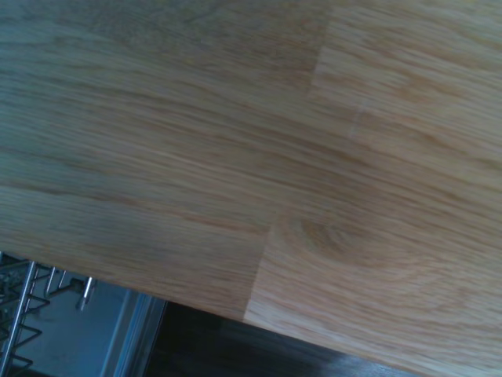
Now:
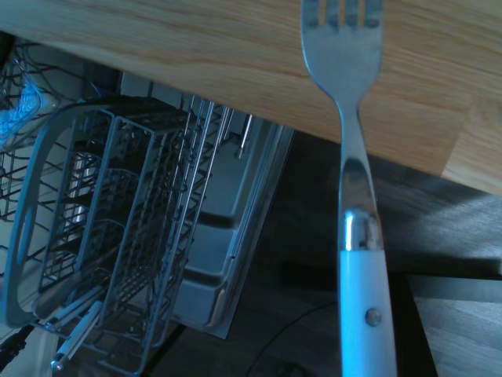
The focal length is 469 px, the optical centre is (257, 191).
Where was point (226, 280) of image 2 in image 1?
out of view
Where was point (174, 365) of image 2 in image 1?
out of view
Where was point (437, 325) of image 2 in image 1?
out of view
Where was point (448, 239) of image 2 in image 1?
out of view
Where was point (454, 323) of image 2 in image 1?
out of view
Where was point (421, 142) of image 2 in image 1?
[213, 275]
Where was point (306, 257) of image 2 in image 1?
out of view
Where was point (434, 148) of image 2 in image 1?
[231, 283]
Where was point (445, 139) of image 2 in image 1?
[242, 270]
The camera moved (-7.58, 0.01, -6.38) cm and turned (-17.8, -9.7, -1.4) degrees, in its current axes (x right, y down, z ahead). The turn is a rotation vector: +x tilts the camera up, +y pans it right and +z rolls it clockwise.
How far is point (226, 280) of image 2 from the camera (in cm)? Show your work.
Same point in image 1: out of view, so can't triangulate
Depth ≈ 99.1 cm
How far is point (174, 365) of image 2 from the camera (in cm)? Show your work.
Same point in image 1: out of view, so can't triangulate
Depth ≈ 148.1 cm
